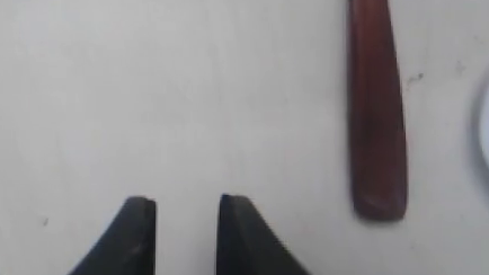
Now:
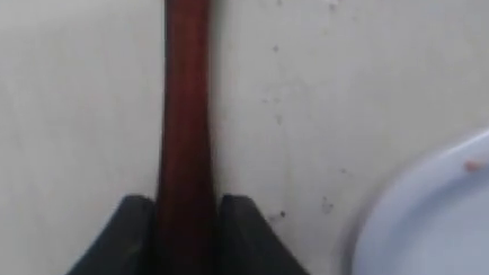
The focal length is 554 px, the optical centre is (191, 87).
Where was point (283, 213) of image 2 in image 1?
[421, 75]
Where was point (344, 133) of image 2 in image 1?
[479, 4]
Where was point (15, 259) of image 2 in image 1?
[196, 118]
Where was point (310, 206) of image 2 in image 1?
[445, 69]
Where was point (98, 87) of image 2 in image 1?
out of view
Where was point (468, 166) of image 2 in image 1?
out of view
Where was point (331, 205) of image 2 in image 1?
[464, 68]
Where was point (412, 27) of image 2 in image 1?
out of view
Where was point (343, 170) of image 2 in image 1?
[476, 36]
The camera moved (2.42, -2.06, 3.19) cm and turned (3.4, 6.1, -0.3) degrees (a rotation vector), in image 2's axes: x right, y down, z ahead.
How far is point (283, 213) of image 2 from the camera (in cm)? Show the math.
Match in image 1: (421, 75)
Lens distortion: small
With the camera's turn undone = (421, 75) rotated by (-3.4, -6.1, 0.3) degrees = (355, 109)
Shift in y = 109 - 213 = -104 px
Pixels from centre = 109 - 87 = 22 px
Depth = (focal length · move down - pixels from centre · move ahead) / shift = (554 · (-2.06) - 22 · 3.19) / (-104) = (-1141.24 - 70.18) / (-104) = -1211.42 / (-104) = 11.6 cm
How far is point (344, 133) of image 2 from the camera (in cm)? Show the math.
Match in image 1: (479, 4)
Lens distortion: small
With the camera's turn undone = (479, 4) rotated by (-3.4, -6.1, 0.3) degrees = (406, 42)
Shift in y = 42 - 133 = -91 px
Pixels from centre = 42 - 87 = -45 px
Depth = (focal length · move down - pixels from centre · move ahead) / shift = (554 · (-2.06) - (-45) · 3.19) / (-91) = (-1141.24 - (-143.55)) / (-91) = -997.69 / (-91) = 11.0 cm
